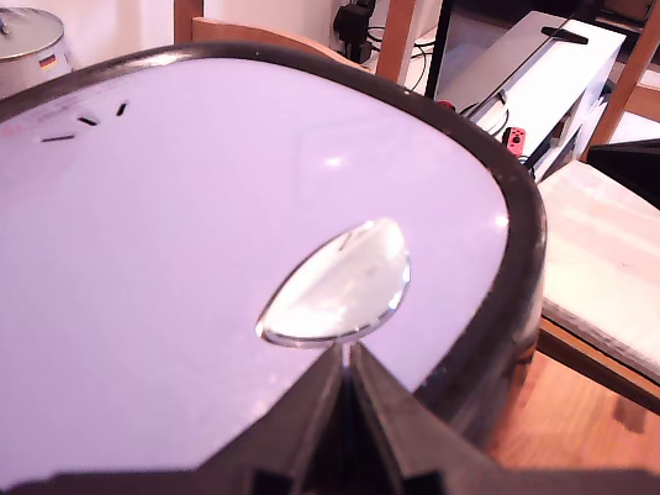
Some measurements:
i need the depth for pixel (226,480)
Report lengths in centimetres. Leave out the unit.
5.8
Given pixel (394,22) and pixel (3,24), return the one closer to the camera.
pixel (3,24)
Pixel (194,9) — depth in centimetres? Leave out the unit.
73.3
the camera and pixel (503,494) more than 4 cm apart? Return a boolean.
true
